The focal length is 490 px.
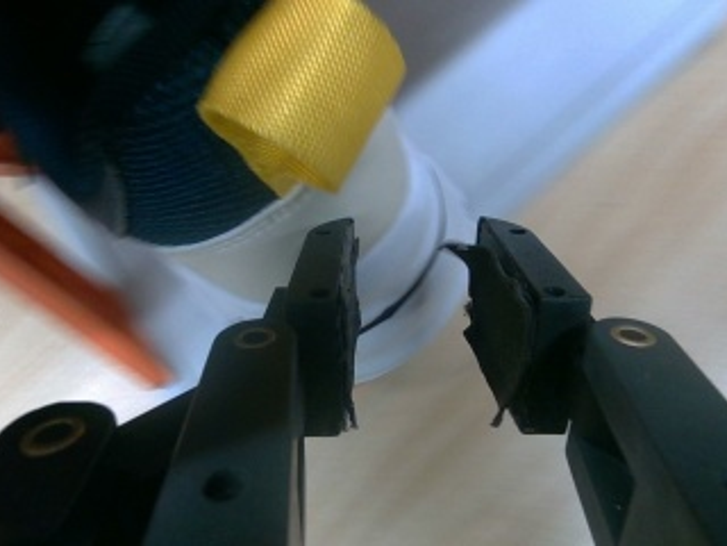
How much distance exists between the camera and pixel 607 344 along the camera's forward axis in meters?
0.071

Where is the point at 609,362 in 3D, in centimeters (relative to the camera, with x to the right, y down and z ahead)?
(3.5, 1.3, 6.8)

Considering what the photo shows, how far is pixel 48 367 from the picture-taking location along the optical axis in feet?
0.603

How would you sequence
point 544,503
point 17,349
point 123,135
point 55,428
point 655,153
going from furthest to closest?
point 17,349
point 655,153
point 544,503
point 123,135
point 55,428

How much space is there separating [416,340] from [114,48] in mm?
110

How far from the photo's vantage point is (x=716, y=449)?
53 mm

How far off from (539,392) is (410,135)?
0.377 feet

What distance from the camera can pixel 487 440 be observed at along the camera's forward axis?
0.147m

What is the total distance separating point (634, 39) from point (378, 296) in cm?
13.0

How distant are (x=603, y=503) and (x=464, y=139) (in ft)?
0.423

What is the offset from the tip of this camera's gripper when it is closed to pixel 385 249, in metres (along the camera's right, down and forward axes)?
(-0.003, -0.002, 0.026)

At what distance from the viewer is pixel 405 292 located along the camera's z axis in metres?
0.145

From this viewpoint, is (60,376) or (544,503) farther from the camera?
(60,376)

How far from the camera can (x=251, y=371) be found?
2.72 inches

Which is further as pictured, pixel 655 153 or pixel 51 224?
pixel 51 224

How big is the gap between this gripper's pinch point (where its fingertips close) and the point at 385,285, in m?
0.032

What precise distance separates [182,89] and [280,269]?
4.6 centimetres

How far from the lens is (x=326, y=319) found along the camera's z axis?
79 millimetres

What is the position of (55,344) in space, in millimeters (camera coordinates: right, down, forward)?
(-114, 27, 186)

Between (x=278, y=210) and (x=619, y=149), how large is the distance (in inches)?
4.84

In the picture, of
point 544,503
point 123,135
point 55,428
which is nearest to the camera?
point 55,428

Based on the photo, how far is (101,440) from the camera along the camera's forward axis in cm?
6.0

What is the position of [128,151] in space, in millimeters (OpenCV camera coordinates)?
(-47, -25, 101)

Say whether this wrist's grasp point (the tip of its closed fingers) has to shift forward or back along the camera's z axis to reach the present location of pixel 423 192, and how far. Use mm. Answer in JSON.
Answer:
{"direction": "forward", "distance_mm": 39}

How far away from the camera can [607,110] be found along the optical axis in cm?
16.4

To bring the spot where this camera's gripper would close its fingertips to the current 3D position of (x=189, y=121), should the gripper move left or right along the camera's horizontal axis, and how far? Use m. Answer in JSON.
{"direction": "left", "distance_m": 0.043}
